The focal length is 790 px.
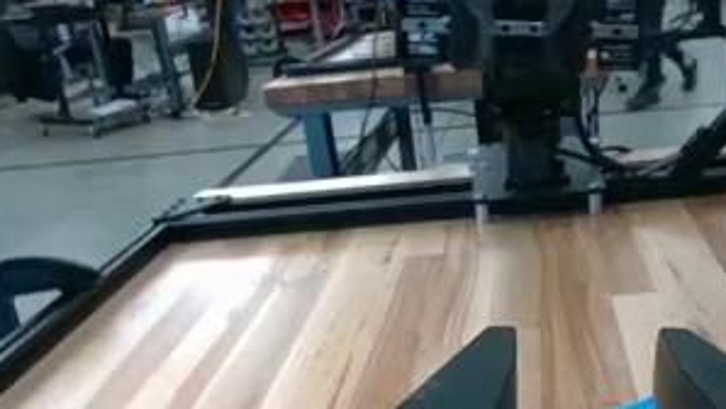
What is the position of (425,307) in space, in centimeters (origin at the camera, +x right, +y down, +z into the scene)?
(4.7, 7.7, 58.5)

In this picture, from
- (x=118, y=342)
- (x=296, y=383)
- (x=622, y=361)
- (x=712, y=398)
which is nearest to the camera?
(x=712, y=398)

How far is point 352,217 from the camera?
2.605 ft

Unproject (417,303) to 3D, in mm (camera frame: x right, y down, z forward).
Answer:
(42, 74, 596)

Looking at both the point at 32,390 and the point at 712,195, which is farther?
the point at 712,195

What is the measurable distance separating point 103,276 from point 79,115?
5087mm

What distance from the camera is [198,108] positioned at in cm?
552.4

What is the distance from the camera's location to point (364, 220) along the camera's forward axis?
0.79 m

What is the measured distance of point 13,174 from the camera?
4.87m

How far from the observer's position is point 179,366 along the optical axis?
1.849ft

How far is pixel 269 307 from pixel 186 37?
15.900 ft

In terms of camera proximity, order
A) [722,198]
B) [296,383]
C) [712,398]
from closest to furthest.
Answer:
[712,398] → [296,383] → [722,198]

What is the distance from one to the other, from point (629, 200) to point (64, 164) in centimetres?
457.4

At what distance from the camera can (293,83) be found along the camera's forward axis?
1.82 meters

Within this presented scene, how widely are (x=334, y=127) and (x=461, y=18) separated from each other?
1406 mm

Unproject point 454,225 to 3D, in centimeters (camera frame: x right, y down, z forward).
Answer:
(8.8, 2.0, 74.7)

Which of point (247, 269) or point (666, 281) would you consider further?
point (247, 269)

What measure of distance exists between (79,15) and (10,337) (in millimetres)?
4902

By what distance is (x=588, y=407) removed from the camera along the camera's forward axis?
422 mm

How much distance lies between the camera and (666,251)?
60.5 cm

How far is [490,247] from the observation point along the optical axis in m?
0.68

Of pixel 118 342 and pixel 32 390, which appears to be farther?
pixel 118 342
